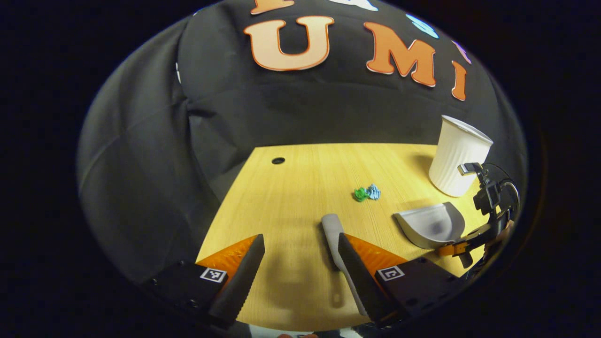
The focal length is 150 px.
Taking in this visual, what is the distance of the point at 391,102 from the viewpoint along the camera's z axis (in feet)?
1.53

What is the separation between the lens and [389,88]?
43.0 centimetres

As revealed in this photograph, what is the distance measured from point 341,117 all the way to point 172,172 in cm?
67.3

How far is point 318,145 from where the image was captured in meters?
0.64

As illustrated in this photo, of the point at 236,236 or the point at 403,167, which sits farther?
the point at 403,167

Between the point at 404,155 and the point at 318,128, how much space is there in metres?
0.41

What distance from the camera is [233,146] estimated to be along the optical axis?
0.57 meters

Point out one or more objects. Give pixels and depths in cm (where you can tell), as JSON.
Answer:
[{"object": "desktop", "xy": [291, 188], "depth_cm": 44.1}, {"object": "dustpan", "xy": [429, 225]}, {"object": "broom", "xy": [332, 233], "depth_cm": 25.1}, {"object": "white ribbed garbage bin", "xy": [458, 155]}, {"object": "trash", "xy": [375, 192], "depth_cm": 37.8}]

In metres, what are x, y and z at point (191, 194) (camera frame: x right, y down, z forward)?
(-0.430, 0.108, 0.465)

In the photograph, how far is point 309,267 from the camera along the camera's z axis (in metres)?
0.23

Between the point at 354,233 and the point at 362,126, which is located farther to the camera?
the point at 362,126

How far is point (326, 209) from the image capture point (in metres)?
0.36

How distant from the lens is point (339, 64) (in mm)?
391

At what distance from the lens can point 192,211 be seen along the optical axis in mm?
463

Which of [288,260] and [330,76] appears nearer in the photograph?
[288,260]

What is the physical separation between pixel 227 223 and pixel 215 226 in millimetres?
36

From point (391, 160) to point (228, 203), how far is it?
62.1 cm

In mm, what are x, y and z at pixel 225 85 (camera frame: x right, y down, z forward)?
(-285, -366, 426)
